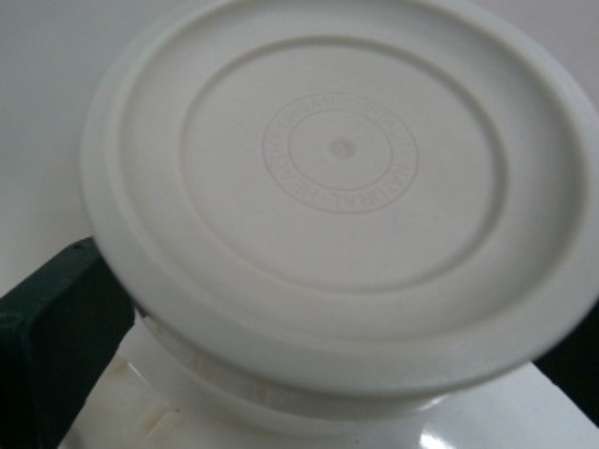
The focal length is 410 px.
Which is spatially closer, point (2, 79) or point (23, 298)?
point (23, 298)

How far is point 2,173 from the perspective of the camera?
0.094 metres

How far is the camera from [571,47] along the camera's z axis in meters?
0.105

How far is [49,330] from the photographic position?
0.061 metres

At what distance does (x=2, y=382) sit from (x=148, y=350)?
2.90 inches

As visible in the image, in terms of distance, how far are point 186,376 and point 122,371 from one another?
2.1 centimetres

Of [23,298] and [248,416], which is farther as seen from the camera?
[248,416]

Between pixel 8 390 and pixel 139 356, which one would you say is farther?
pixel 139 356

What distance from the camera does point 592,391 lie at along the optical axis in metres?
0.073

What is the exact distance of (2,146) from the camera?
92 mm

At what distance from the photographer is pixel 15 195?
10.0 centimetres

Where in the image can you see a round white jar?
[350,197]

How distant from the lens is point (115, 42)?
102 millimetres

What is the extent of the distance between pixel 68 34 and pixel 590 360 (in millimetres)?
126

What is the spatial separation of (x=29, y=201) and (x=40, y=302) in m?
0.056

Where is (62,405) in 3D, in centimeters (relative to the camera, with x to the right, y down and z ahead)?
(-3.9, 3.0, 6.5)

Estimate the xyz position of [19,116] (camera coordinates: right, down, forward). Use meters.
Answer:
(-0.066, -0.025, 0.092)

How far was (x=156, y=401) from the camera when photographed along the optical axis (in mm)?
123
